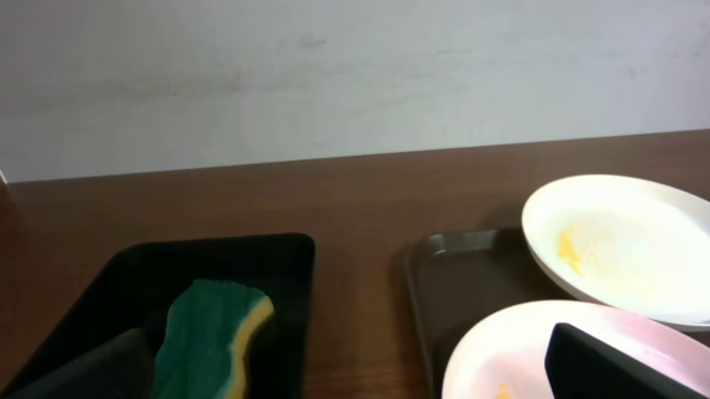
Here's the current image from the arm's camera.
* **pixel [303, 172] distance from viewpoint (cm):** 59.3
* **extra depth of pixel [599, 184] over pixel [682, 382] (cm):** 16.4
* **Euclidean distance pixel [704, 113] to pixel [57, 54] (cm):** 94.9
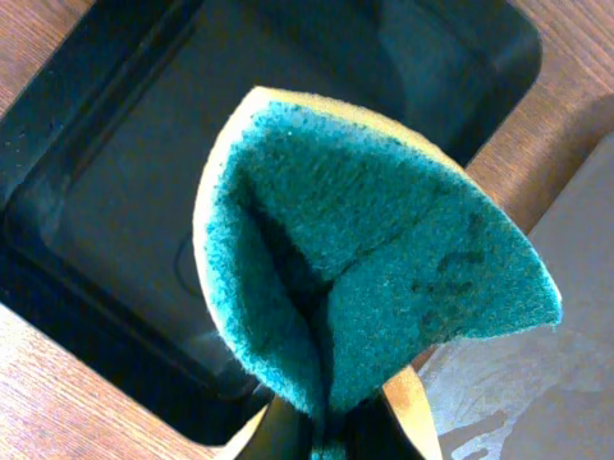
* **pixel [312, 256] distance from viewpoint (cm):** 7.1
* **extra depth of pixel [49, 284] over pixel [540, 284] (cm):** 17.3
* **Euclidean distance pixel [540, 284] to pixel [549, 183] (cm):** 21.2
